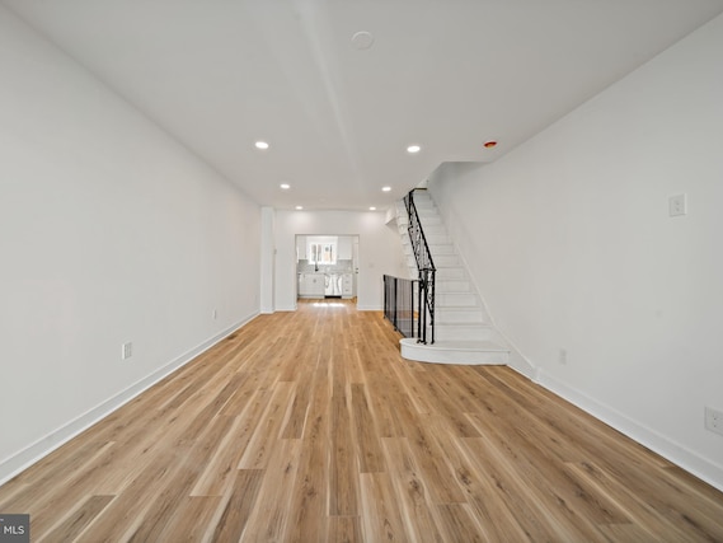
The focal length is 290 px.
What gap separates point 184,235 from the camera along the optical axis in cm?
322

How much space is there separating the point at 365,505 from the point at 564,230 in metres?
2.69

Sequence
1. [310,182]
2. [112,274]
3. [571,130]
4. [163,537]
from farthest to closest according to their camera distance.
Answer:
[310,182]
[571,130]
[112,274]
[163,537]

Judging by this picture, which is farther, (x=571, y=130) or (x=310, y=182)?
(x=310, y=182)

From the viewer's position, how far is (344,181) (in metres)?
4.60

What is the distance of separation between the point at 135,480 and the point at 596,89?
3.96 m

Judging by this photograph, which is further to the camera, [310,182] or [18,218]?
[310,182]

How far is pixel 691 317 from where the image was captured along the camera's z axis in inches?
70.4

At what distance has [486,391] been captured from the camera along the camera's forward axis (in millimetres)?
2771

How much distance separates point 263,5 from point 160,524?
8.29 ft

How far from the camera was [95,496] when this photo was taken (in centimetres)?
136

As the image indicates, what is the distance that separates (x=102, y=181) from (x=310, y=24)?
1.85 m

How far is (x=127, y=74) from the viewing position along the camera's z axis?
1959 mm

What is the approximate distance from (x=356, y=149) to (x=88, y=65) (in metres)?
2.31

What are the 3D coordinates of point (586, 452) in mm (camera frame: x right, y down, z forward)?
(1395, 1126, 1886)

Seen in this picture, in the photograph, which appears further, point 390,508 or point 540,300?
point 540,300

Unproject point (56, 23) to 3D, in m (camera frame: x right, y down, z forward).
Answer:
(-1.71, -1.39, 1.54)

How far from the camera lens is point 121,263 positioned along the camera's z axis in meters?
2.27

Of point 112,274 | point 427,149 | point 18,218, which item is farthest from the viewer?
point 427,149

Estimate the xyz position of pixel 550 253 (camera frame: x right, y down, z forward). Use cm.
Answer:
(181, -17, 289)

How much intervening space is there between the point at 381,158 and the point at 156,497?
3596 millimetres

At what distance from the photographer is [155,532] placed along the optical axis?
1189 millimetres

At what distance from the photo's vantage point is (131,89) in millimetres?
2139
